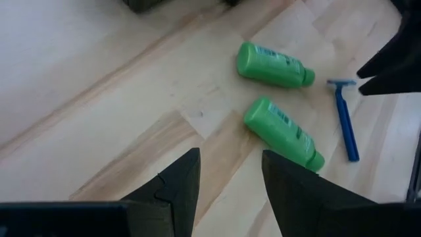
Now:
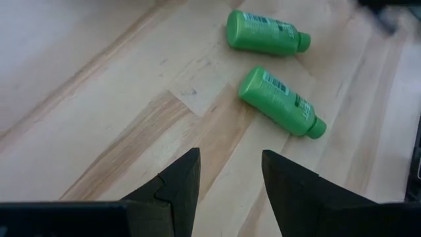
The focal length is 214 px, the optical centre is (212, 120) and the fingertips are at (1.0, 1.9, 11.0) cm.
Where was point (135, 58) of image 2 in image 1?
[148, 77]
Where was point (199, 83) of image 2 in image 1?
[206, 106]
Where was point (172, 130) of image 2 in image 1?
[176, 149]
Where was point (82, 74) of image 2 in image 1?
[95, 88]
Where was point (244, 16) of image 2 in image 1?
[255, 49]
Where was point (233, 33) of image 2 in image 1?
[243, 63]
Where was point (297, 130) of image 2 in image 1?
[297, 161]
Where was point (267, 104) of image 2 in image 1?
[270, 133]
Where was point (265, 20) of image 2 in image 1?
[274, 53]
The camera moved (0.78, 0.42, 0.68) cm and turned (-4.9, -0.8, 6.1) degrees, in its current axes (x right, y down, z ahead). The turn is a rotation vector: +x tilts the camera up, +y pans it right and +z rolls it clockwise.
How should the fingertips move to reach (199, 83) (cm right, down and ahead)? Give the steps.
Match in image 1: (206, 106)
Lens distortion: small
With the camera's turn undone = (206, 106) rotated by (4.9, 0.8, -6.1) degrees = (206, 88)
Shift in x = 206 - 199 = 7 px, too small to triangulate
Depth by eye ≈ 20.5 cm
Right of the camera = (x - centre x) × depth / focal length = (199 - 212) × 20.5 / 214 = -1.2 cm
Down from the camera = (y - centre y) × depth / focal length = (83 - 120) × 20.5 / 214 = -3.5 cm
From the fingertips = (right, down, depth) - fingertips = (-1.2, -3.5, 20.5) - (1.0, 1.9, 11.0) = (-2.2, -5.4, 9.5) cm
Would the fingertips close on that exact spot? no
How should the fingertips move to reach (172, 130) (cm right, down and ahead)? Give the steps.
Match in image 1: (176, 149)
Lens distortion: small
With the camera's turn undone = (176, 149) rotated by (4.9, 0.8, -6.1) degrees = (182, 134)
Shift in x = 182 - 172 = 10 px
Pixels from centre = 182 - 212 = -30 px
Depth = (focal length × move right - pixels from centre × move ahead) / shift = (214 × 0.78 - (-30) × 0.68) / 10 = (166.92 - (-20.4)) / 10 = 187.32 / 10 = 18.7 cm
Right of the camera = (x - centre x) × depth / focal length = (172 - 212) × 18.7 / 214 = -3.5 cm
Down from the camera = (y - centre y) × depth / focal length = (130 - 120) × 18.7 / 214 = 0.9 cm
From the fingertips = (right, down, depth) - fingertips = (-3.5, 0.9, 18.7) - (1.0, 1.9, 11.0) = (-4.5, -1.0, 7.7) cm
Would the fingertips close on that exact spot? no
